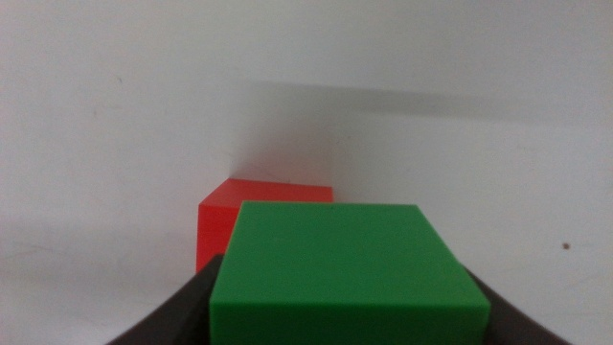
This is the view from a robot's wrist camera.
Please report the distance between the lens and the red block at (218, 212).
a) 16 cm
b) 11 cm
a
